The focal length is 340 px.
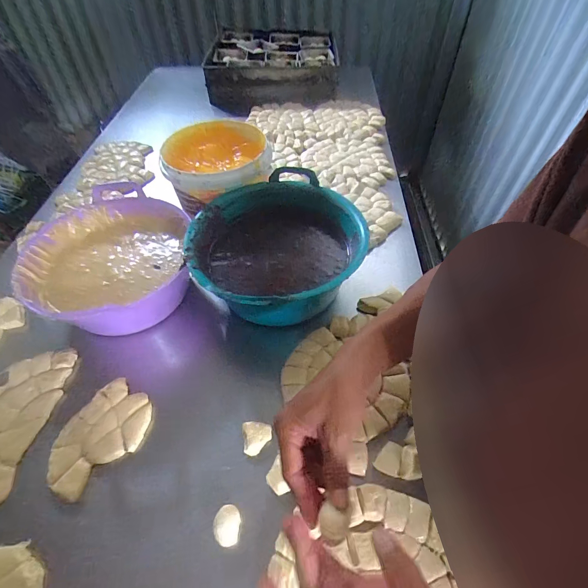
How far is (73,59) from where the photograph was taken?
5.865ft

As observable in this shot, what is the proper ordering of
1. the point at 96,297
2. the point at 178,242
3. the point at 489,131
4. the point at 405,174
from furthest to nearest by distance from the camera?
the point at 405,174 → the point at 489,131 → the point at 178,242 → the point at 96,297

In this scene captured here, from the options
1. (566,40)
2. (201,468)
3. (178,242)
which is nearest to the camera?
(201,468)

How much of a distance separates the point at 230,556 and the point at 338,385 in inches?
11.61

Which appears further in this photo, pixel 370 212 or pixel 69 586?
pixel 370 212

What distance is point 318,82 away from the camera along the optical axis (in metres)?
1.18

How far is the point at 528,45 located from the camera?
1.13 metres

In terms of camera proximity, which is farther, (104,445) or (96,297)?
(96,297)

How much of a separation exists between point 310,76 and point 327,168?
0.49 meters

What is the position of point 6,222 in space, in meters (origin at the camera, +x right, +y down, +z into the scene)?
(-1.707, -0.424, 2.035)

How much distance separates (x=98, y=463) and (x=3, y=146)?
1521 mm

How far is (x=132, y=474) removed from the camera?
1.523 ft

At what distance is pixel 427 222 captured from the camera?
77.59 inches

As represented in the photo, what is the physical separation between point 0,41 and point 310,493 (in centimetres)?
165.3

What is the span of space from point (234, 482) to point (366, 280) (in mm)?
459

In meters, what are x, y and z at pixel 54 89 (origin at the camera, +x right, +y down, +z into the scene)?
(-1.295, -1.105, 1.852)

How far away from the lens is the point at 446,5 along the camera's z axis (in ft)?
5.06

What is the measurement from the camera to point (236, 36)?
1.39 metres

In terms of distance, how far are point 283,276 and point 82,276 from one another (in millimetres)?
355

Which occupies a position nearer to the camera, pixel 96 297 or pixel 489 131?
pixel 96 297

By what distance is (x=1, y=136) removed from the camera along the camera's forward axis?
1.33 m

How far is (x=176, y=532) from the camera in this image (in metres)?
0.44

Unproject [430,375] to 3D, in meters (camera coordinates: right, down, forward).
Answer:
(0.208, 0.124, 0.522)
